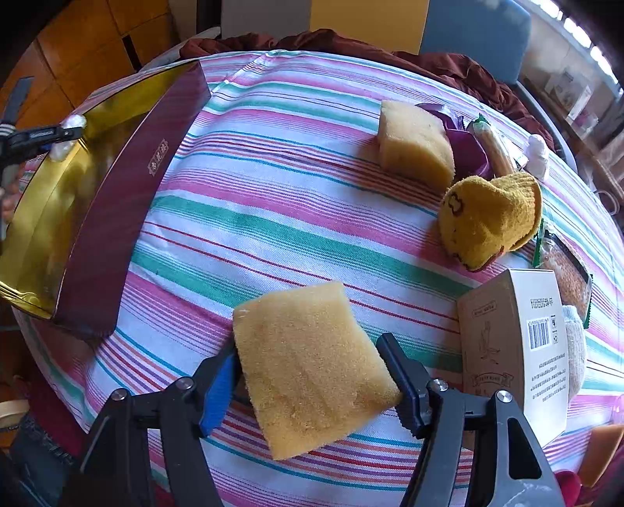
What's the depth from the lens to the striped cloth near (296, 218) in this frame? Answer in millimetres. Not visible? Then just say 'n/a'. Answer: 153
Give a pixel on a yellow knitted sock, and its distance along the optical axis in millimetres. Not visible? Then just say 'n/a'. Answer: (487, 218), 100 mm
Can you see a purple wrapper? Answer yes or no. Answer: Yes.
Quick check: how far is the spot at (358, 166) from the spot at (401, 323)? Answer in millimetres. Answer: 116
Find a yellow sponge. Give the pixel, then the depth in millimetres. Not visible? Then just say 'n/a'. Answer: (312, 370), 90 mm
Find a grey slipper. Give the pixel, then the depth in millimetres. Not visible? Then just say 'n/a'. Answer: n/a
